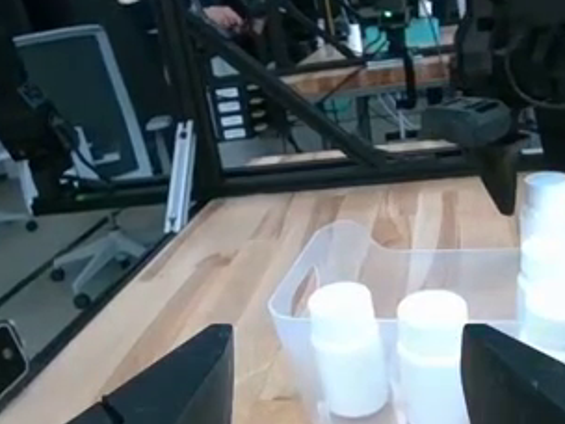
The estimated depth of the surface at column 65, row 330 from the camera is fifty-three centimetres.
Measured from the camera, the surface at column 173, row 185 is seventy-six centimetres away.
Of the surface at column 58, row 270 and the surface at column 10, row 118, the shallower in depth is the surface at column 10, row 118.
